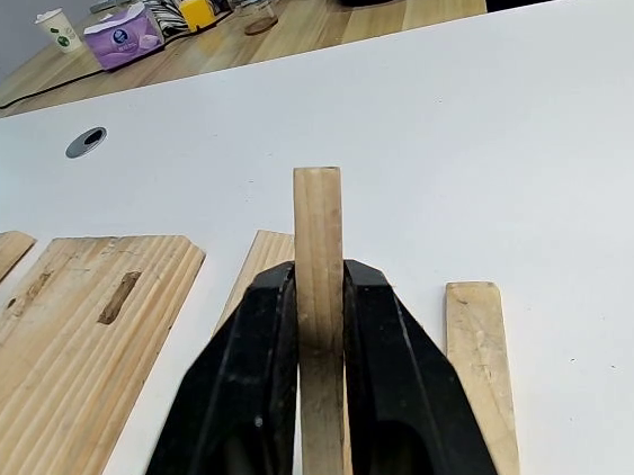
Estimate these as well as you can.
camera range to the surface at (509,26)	34.7 centimeters
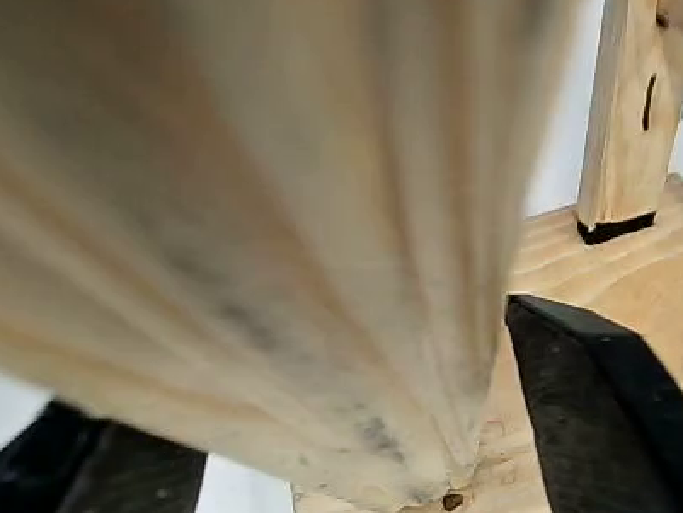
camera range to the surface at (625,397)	6.0 centimeters
